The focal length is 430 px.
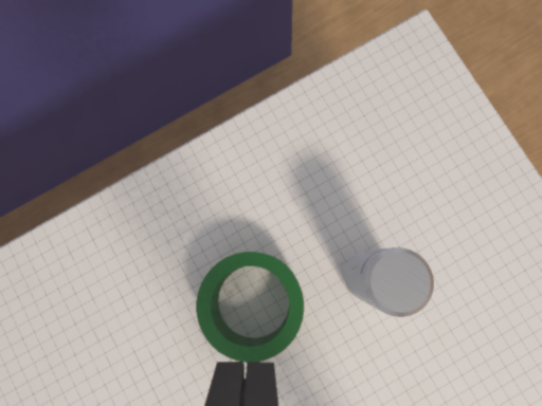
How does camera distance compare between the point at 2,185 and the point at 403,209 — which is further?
the point at 2,185

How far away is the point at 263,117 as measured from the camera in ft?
1.59

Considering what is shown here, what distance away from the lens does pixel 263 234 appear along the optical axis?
469 mm

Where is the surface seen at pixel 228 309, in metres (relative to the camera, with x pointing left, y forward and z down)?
(0.046, 0.460, 0.114)

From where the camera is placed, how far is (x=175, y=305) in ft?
1.52

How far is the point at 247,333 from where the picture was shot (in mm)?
455

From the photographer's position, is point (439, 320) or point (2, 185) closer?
point (439, 320)

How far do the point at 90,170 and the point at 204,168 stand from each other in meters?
0.83

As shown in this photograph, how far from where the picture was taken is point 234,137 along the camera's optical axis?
48.4 centimetres

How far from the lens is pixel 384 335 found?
17.70 inches

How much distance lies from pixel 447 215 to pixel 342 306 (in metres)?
0.15

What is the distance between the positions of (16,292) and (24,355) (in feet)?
0.23

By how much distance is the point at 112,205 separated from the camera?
18.87 inches

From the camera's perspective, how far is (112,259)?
47.1 centimetres

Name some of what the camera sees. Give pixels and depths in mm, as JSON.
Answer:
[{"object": "can", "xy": [391, 280], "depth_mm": 326}]

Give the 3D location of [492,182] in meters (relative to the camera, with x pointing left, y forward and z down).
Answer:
(-0.241, 0.466, -0.022)

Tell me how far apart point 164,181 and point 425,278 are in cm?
29.4
